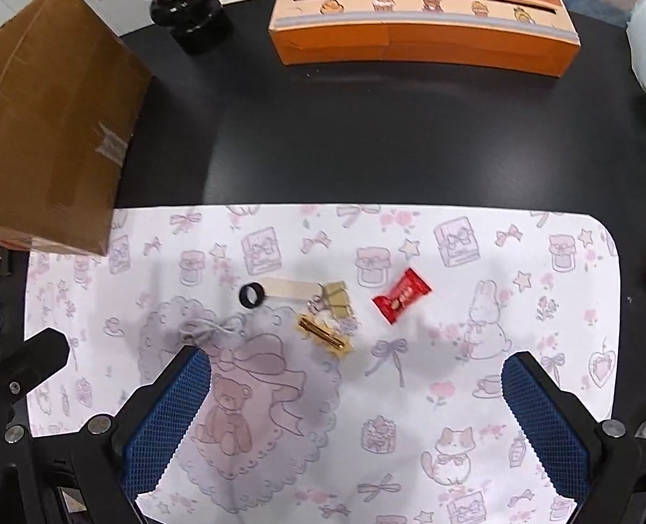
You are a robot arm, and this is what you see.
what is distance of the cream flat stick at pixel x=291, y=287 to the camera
Approximately 33.3 cm

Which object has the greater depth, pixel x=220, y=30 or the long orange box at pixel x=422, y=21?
Pixel x=220, y=30

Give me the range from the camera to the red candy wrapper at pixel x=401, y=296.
Approximately 31.1 cm

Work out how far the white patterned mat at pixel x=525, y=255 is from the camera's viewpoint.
Approximately 29.6 cm

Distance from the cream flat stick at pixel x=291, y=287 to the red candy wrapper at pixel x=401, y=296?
Approximately 10.3 cm

